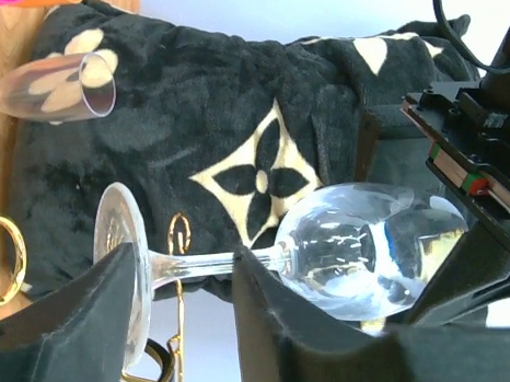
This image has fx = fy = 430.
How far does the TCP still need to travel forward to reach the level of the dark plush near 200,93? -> That'd be 295 mm.
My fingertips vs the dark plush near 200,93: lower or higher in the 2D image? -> In the 2D image, the fingertips appear lower than the dark plush near 200,93.
